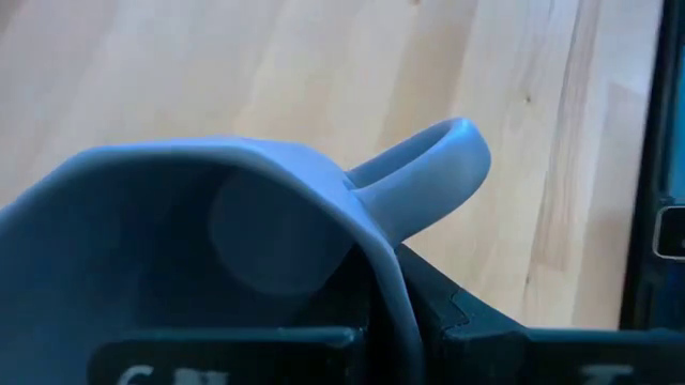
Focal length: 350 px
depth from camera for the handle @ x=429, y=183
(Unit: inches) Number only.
3.6

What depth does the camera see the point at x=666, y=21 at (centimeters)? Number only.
34.4

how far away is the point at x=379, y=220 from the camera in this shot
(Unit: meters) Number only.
0.091

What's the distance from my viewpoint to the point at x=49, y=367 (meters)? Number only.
0.095

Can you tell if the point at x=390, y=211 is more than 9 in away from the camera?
No

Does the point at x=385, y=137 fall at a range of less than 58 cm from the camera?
Yes

